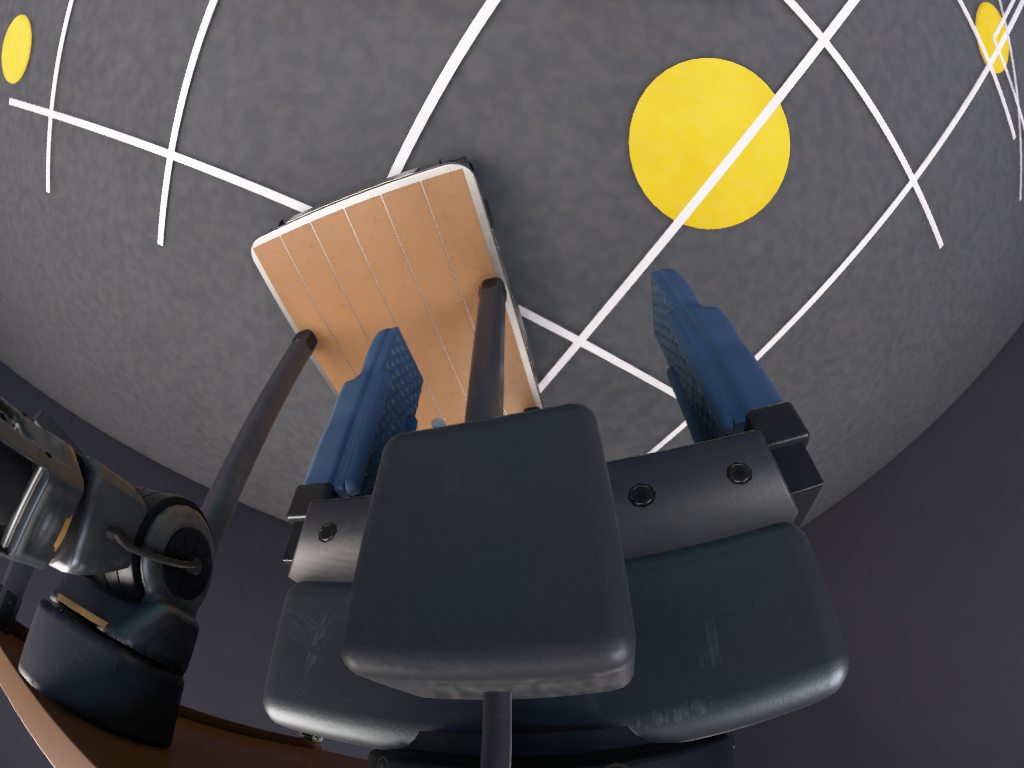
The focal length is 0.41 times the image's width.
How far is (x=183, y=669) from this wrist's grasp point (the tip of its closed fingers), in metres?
0.39

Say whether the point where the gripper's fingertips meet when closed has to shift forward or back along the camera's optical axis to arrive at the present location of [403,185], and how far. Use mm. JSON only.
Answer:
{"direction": "forward", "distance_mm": 610}

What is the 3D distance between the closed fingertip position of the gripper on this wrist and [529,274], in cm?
93.8

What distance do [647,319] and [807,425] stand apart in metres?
0.98

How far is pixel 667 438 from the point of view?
1469 mm

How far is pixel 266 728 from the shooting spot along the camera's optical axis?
1.17 meters

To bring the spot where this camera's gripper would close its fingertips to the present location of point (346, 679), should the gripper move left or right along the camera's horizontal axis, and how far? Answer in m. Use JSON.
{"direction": "left", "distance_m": 0.032}

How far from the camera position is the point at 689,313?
4.54 inches

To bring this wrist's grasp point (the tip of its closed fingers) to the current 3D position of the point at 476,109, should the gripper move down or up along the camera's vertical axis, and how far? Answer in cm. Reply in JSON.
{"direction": "up", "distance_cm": 57.8}

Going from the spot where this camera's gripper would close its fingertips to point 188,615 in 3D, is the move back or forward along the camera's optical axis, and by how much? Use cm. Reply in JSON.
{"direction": "forward", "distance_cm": 9.4}

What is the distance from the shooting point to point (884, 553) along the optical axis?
1.52m

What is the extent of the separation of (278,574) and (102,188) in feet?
6.06

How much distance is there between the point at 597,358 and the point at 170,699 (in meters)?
1.22

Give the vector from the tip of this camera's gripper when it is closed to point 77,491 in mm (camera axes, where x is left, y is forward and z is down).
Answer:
(294, 7, 92)

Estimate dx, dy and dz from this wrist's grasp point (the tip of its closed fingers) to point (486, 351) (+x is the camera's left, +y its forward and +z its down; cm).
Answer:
(4.9, 54.5, -3.3)

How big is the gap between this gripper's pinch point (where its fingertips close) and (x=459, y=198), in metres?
0.73

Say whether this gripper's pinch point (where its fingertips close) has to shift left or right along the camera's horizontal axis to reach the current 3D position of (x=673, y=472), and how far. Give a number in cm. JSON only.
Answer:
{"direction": "right", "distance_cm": 2.2}

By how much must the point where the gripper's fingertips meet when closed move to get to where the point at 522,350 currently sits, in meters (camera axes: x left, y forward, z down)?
(-0.020, 0.889, -0.062)

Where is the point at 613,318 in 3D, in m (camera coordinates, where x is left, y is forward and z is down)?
(-0.284, 1.143, -0.184)

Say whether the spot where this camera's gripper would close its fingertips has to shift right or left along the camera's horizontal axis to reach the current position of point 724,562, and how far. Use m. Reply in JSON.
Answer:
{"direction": "right", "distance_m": 0.025}
